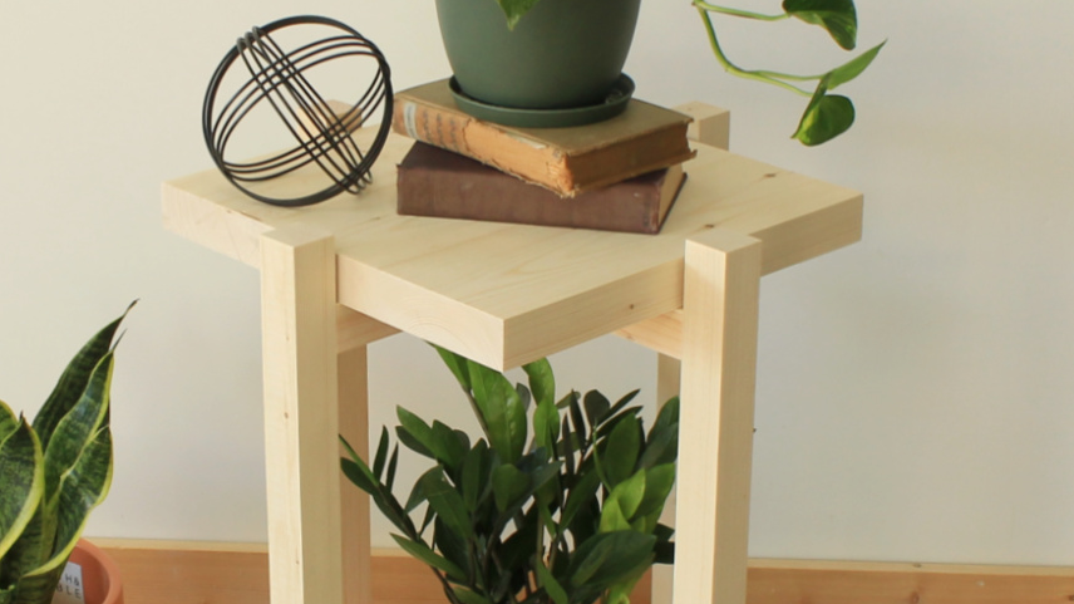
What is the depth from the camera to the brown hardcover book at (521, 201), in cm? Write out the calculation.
Edges: (396, 177), (675, 201)
Real span across the view ≈ 20.4 cm
Span in the image = √((675 − 396)² + (201 − 177)²) = 280 px
Focal length ≈ 1660 px
Depth = focal length × real span / span in the image = 1660 × 20.4 / 280 = 120.9 cm
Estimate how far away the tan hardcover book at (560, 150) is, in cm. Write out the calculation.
Edges: (392, 124), (691, 156)
Real span across the view ≈ 21.8 cm
Span in the image = √((691 − 392)² + (156 − 124)²) = 301 px
Depth = focal length × real span / span in the image = 1660 × 21.8 / 301 = 120.2 cm
